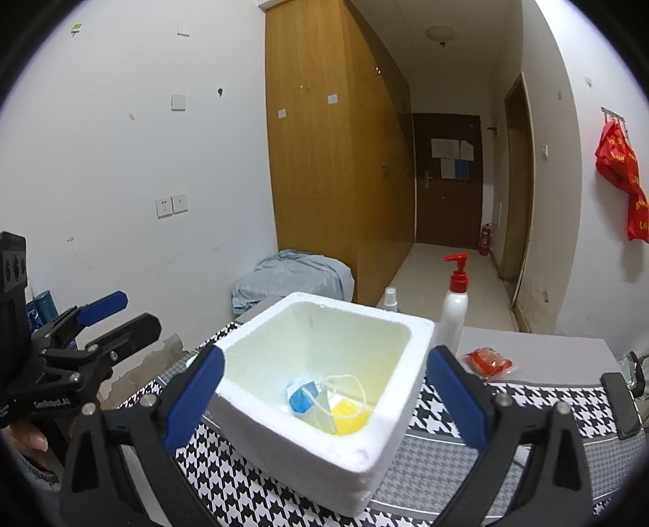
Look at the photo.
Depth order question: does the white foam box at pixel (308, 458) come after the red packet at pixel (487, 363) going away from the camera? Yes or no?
no
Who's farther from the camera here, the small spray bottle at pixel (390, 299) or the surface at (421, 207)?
the surface at (421, 207)
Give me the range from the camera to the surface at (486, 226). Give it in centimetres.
about 296.7 centimetres
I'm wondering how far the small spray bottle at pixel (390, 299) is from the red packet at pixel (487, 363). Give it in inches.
about 8.0 inches
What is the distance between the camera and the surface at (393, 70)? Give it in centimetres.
about 195.8 centimetres
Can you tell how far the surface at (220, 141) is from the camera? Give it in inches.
about 44.4 inches
